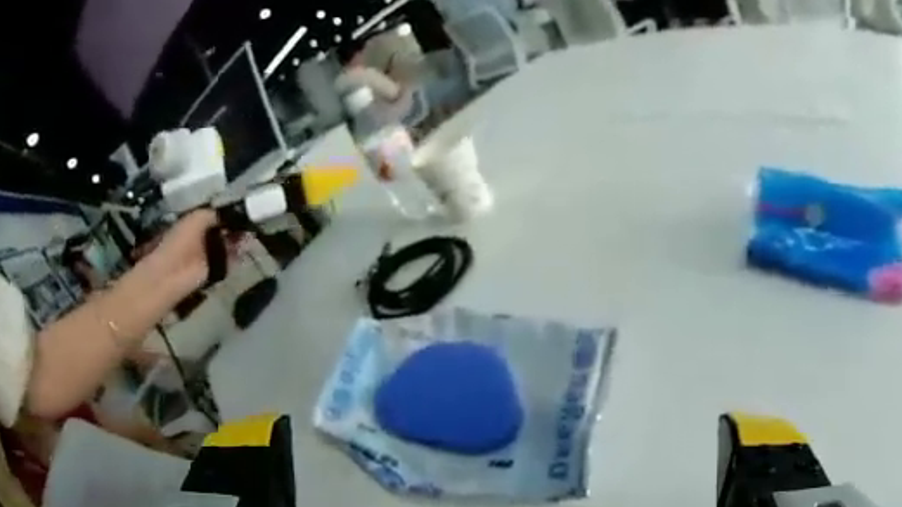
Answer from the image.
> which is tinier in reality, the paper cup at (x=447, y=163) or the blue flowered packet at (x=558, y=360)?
the paper cup
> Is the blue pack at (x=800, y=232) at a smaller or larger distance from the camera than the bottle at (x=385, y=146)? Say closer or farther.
closer
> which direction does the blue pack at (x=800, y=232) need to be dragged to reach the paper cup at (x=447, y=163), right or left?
left
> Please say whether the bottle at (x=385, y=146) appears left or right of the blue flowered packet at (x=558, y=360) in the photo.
left
